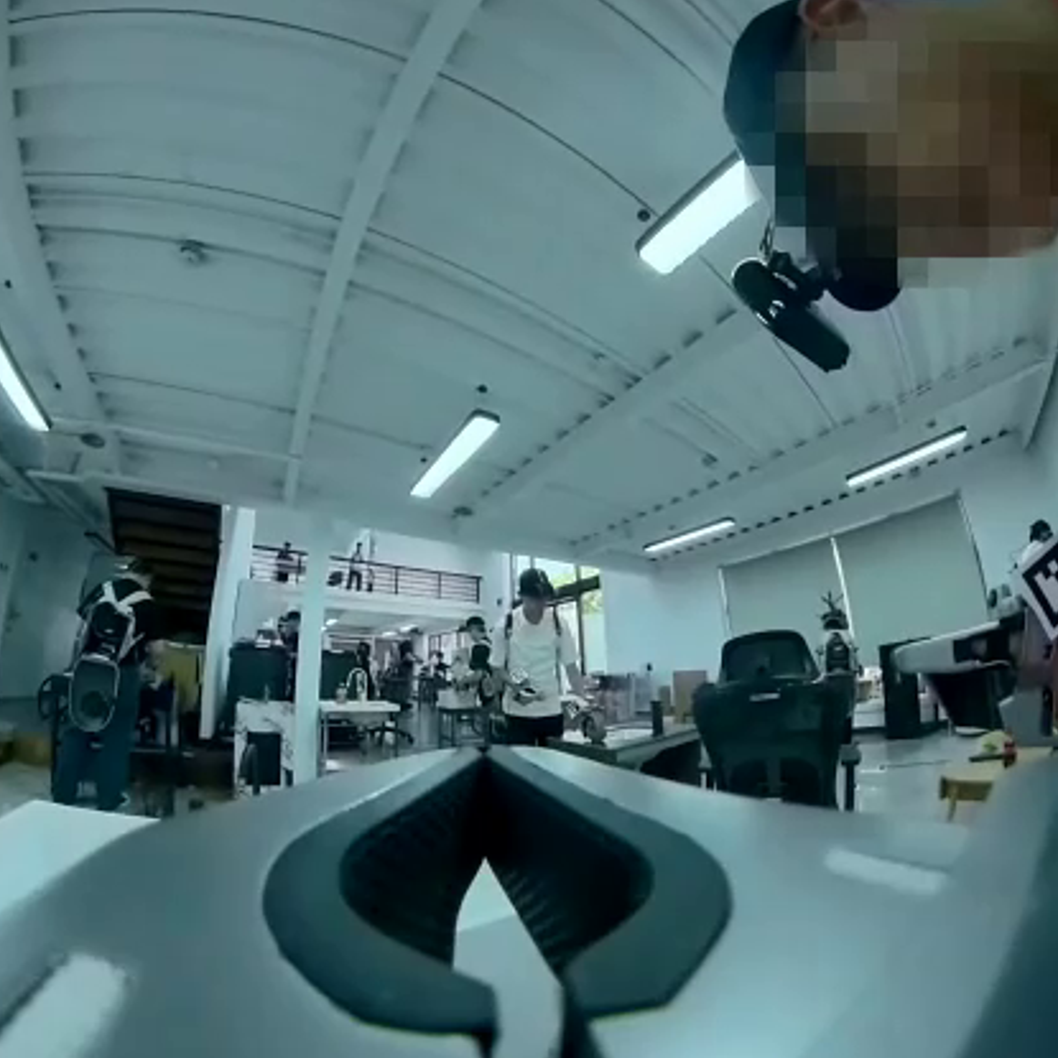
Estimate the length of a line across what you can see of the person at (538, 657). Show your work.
True span ≈ 47.9 cm
Edge pixels: (493, 657), (572, 657)
Span in the image = 572 − 493 = 79 px
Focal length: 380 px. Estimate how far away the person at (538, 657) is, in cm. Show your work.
Distance = focal length × true span / span in the image = 380 × 47.9 / 79 = 230.4 cm
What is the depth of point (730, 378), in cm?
225.2
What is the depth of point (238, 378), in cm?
222.8
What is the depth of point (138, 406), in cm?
229.6
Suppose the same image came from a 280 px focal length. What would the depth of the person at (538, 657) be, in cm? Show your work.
Distance = focal length × true span / span in the image = 280 × 47.9 / 79 = 169.8 cm
